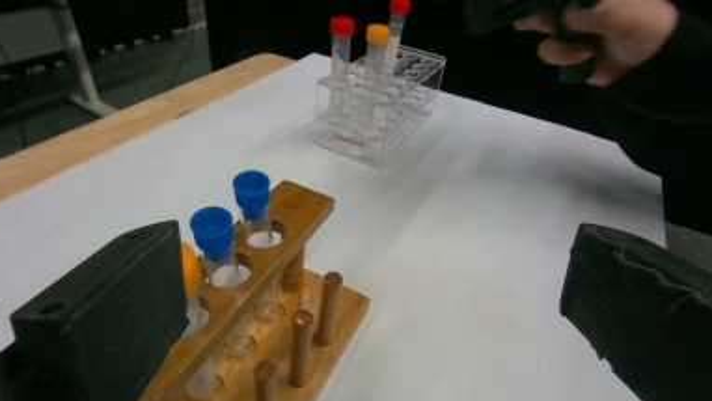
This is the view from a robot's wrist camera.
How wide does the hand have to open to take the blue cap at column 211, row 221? ~1.5 centimetres
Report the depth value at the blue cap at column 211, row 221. ~16.0 centimetres
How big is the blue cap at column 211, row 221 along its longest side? ~2.2 centimetres
